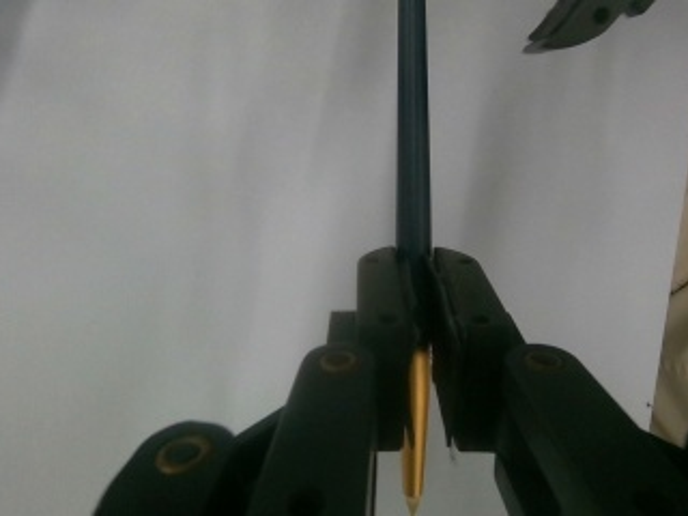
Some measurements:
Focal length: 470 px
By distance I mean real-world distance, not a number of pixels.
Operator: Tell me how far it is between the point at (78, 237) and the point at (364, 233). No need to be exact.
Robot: approx. 4 in
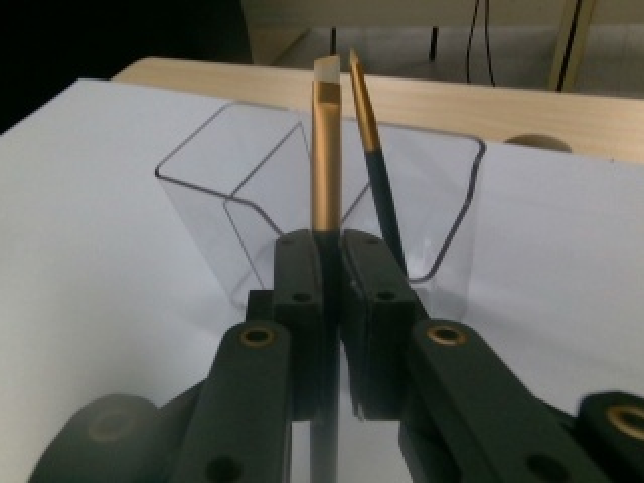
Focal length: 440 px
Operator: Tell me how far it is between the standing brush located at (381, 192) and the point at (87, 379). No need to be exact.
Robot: approx. 8 in
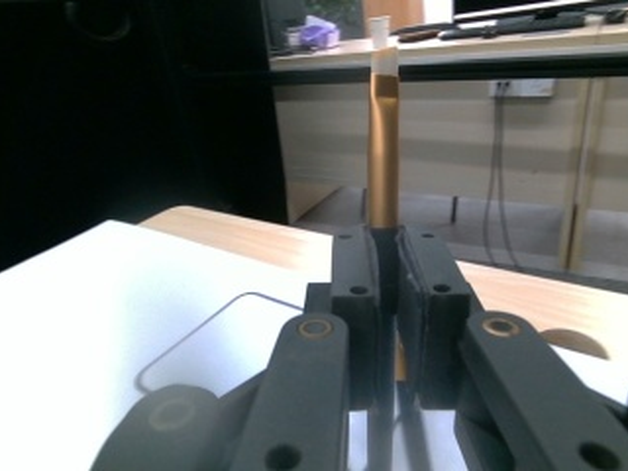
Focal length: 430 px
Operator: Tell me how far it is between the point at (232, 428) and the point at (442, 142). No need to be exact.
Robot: approx. 57 in
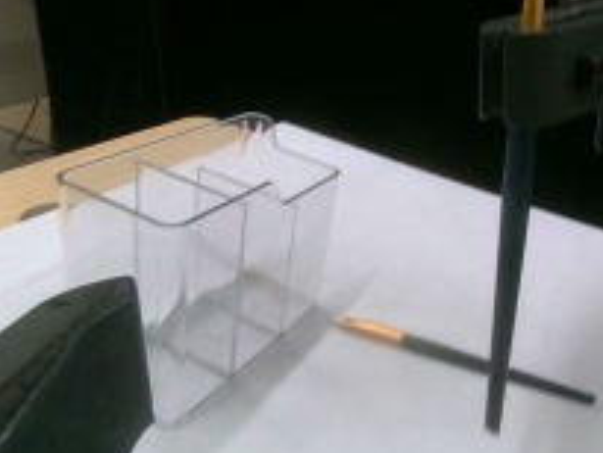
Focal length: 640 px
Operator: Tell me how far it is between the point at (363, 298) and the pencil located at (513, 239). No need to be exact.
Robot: approx. 9 in
